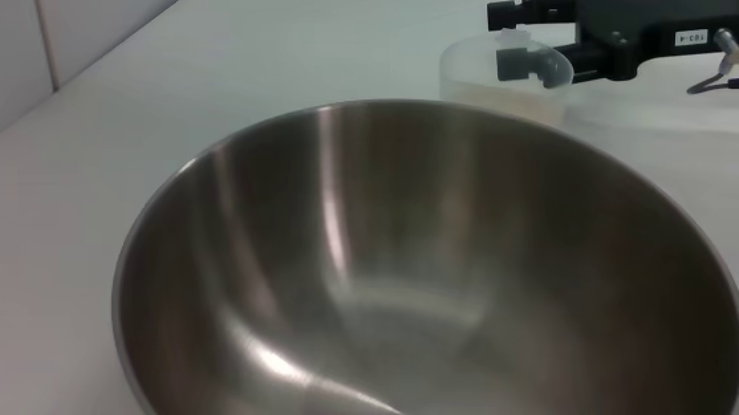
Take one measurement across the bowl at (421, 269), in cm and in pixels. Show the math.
Real size: about 22.1 cm
Edge pixels: (121, 257), (718, 257)
Size in the image = 718 - 121 = 597 px
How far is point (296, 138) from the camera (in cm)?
39.1
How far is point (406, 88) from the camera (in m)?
0.56
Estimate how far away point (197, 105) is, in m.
0.55
